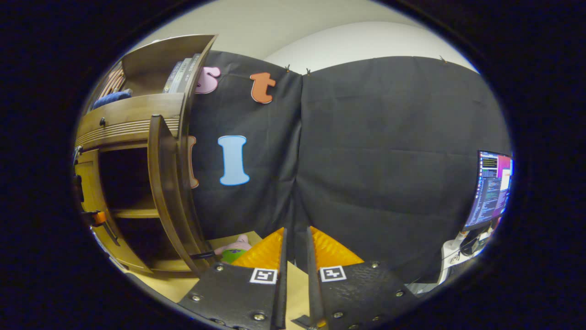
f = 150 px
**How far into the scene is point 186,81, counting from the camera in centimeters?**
31.1 centimetres

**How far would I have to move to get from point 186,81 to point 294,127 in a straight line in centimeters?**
79.7 centimetres

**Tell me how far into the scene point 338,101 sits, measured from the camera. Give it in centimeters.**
80.4 centimetres

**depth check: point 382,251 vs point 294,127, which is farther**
Point 294,127

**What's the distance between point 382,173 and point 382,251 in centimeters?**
48.3 centimetres

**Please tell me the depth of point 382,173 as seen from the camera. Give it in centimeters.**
61.5 centimetres

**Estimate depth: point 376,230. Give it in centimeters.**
61.4 centimetres

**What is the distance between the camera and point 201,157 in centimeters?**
64.4 centimetres

